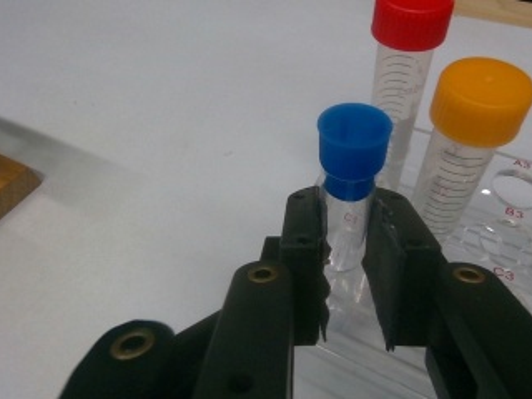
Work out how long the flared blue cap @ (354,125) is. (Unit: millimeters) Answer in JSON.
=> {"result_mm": 20}
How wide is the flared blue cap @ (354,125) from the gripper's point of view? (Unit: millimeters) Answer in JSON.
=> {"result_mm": 12}
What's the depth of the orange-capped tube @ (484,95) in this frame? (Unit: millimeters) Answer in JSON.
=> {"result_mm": 78}
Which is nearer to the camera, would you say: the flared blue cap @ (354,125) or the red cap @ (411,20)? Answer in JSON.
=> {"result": "flared blue cap"}
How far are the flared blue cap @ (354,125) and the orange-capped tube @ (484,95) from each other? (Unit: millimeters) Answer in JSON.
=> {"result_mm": 33}
